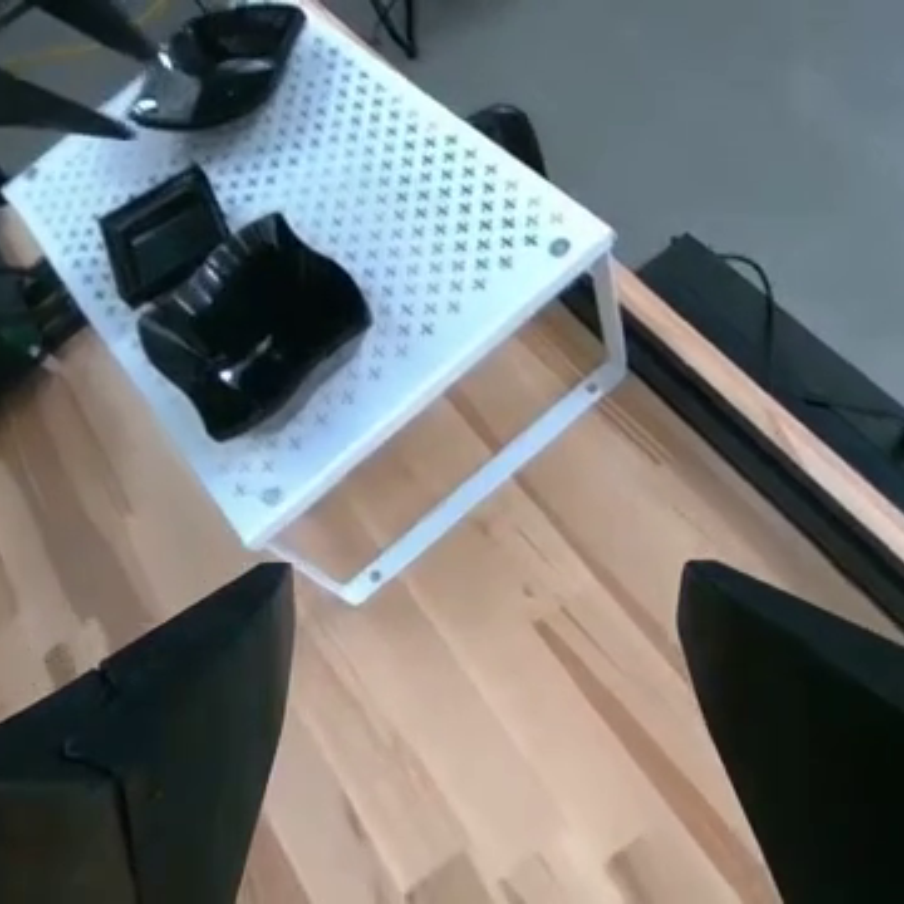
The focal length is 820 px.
The black dish @ (264, 317): nearer than 200 millimeters to the end effector's fingertips?

No.

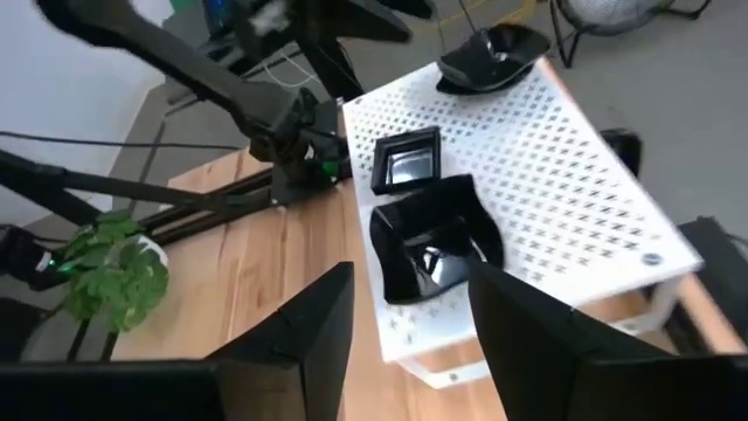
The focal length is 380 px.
The small square black plate @ (406, 151): nearer than 550 millimeters to the end effector's fingertips?

Yes.

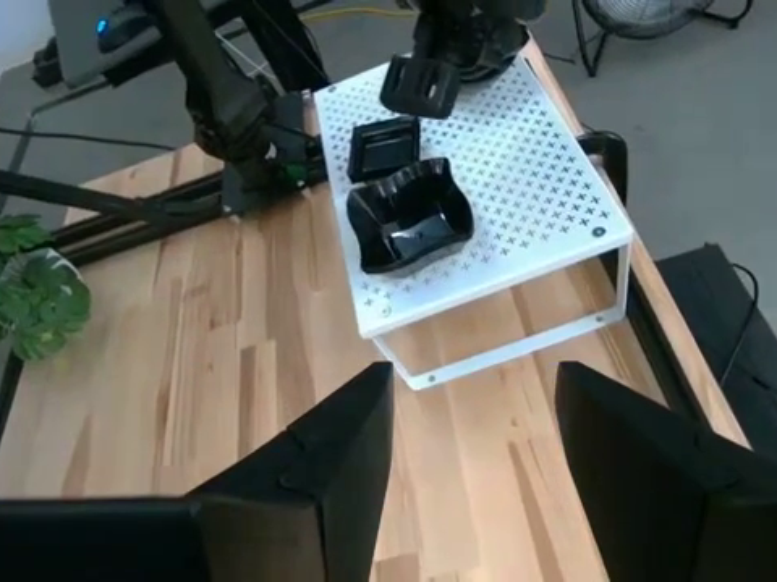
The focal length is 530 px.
The black dish @ (410, 212): nearer than 260 millimeters to the end effector's fingertips?

No.

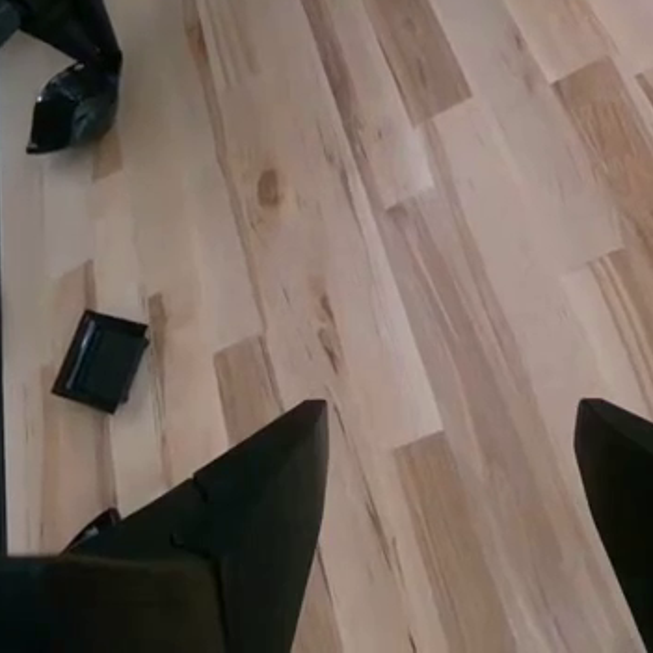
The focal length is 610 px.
The small square black plate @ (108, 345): nearer than 550 millimeters to the end effector's fingertips?

Yes.

